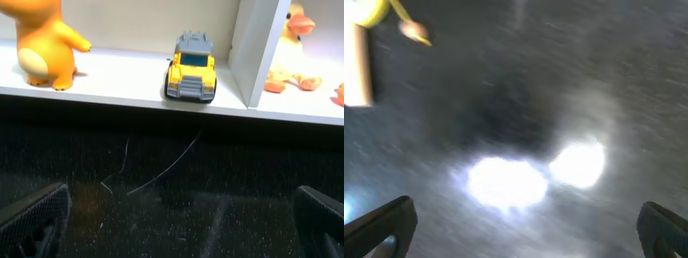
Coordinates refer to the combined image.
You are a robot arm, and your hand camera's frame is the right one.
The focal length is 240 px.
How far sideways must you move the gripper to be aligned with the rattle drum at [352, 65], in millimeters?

115 mm left

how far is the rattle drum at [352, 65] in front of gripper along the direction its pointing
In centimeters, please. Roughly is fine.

8 cm

